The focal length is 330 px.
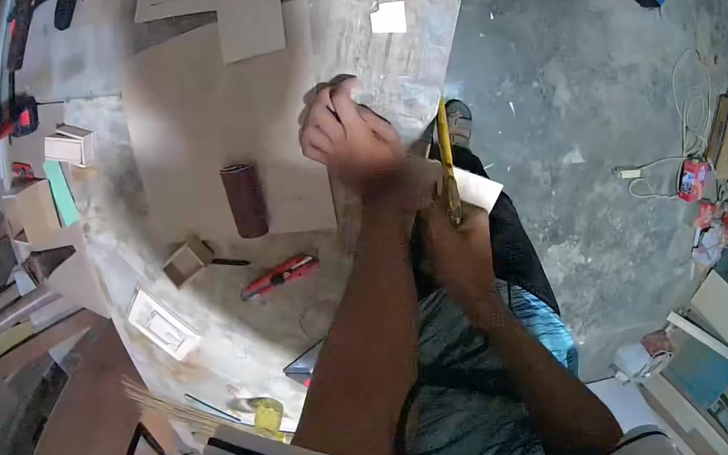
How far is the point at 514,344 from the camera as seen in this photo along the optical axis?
0.989ft

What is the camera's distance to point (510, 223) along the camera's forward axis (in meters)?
0.659

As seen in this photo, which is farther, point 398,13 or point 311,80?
point 311,80

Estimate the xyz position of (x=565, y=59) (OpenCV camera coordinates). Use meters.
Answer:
(0.786, -0.680, 0.985)

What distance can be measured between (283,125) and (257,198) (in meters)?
0.106

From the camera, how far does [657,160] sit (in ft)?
3.650

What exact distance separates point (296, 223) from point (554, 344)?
1.467 ft

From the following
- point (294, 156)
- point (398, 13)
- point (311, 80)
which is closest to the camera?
point (398, 13)

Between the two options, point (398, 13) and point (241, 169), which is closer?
point (398, 13)

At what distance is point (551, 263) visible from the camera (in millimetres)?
1420

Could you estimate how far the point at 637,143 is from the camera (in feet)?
3.574

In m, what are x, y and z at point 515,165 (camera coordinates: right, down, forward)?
(0.616, -0.254, 1.206)

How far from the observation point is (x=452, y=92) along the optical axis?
109.0 centimetres

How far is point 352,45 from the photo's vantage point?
35.0cm

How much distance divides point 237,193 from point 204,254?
0.134m

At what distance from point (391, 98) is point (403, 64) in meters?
0.046

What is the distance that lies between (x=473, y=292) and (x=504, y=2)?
3.797ft

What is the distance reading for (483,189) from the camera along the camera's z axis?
1.417 feet

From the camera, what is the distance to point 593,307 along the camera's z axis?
5.040 ft

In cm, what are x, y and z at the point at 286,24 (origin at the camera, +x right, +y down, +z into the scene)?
(-10.3, -24.5, 33.4)

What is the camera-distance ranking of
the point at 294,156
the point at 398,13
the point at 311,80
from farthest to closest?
1. the point at 294,156
2. the point at 311,80
3. the point at 398,13

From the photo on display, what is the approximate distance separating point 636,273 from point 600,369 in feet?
2.659
